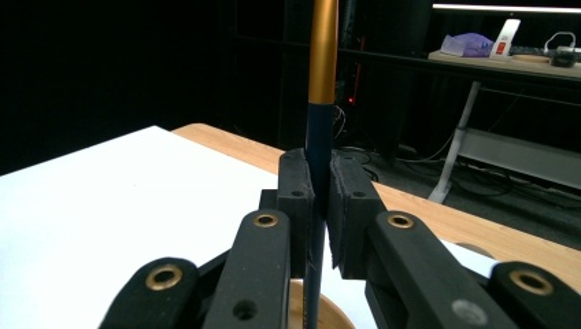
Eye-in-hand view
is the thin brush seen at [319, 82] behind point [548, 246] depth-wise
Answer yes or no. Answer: No.
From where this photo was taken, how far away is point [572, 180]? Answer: 122.5 cm, roughly.
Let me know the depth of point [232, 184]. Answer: I'd say 39.8 cm.
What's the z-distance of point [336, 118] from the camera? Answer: 184.5 cm, roughly.
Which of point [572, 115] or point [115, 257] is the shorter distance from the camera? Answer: Pretty sure it's point [115, 257].
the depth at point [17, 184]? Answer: 38.6 cm or so.
